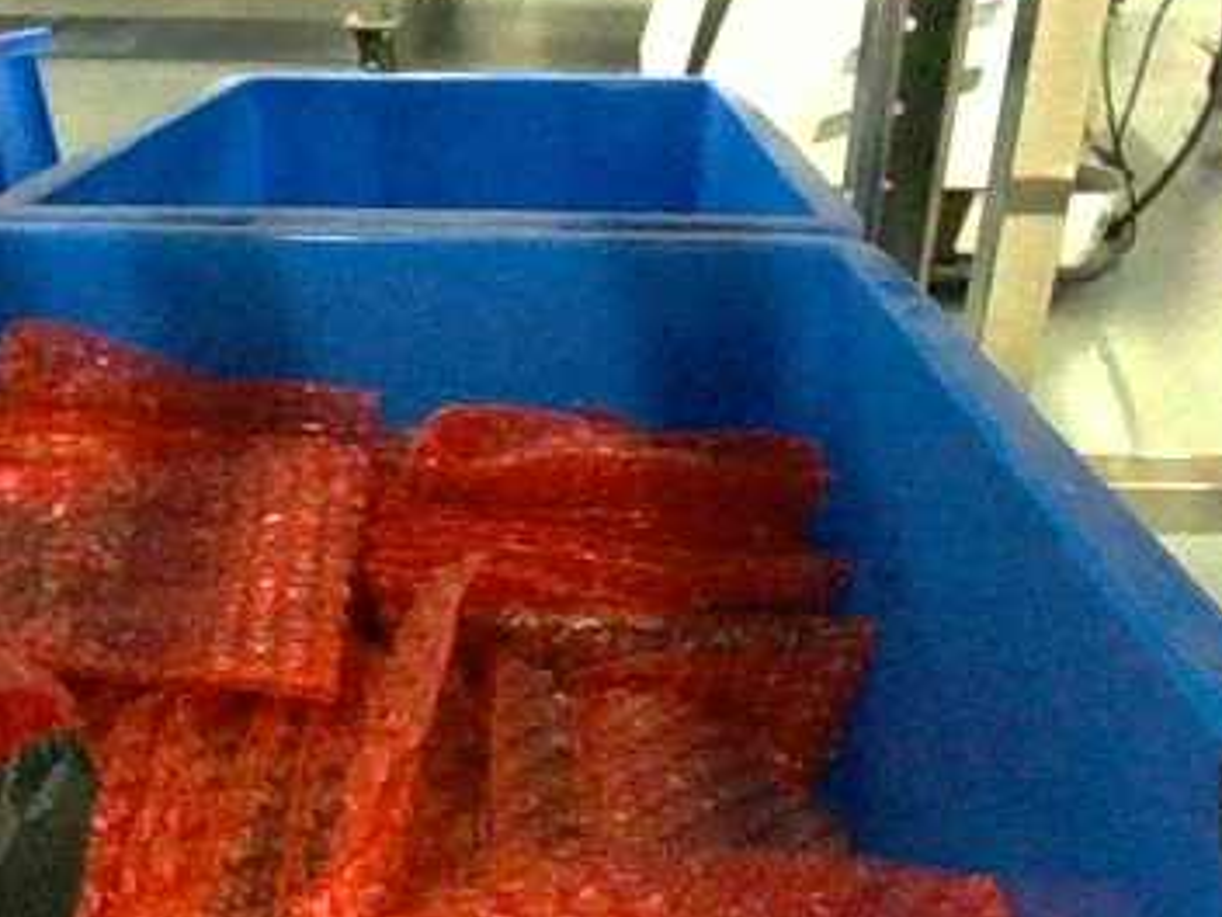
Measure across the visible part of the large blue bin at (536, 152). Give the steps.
True span ≈ 34.9 cm
Edge pixels: (114, 144), (801, 158)
Apparent span = √((801 - 114)² + (158 - 144)²) = 687 px
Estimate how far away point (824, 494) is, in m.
0.452
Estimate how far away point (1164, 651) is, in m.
0.229
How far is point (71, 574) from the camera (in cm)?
40.6
